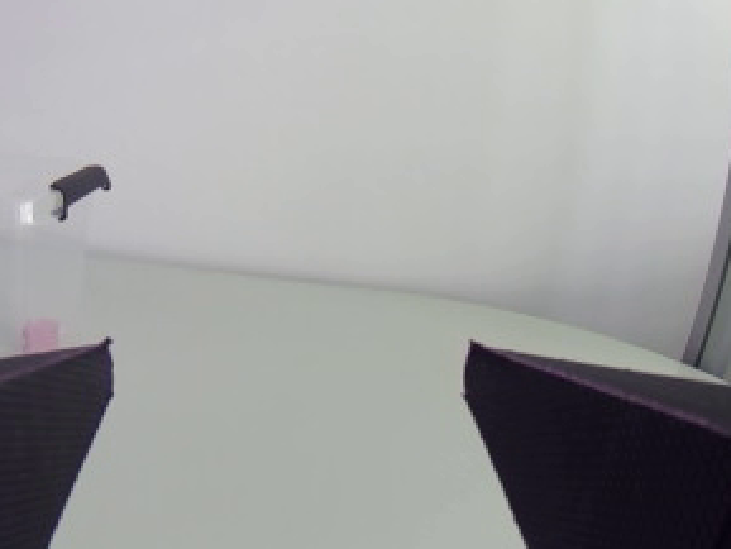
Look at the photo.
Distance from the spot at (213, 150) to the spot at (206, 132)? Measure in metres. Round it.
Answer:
0.03 m
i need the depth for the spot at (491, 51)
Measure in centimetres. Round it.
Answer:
76 cm
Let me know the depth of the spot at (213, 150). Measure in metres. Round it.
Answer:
0.76 m
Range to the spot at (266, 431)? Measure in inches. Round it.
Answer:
17 in
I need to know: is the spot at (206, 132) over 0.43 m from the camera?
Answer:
Yep
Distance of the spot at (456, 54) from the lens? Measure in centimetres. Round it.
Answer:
76 cm
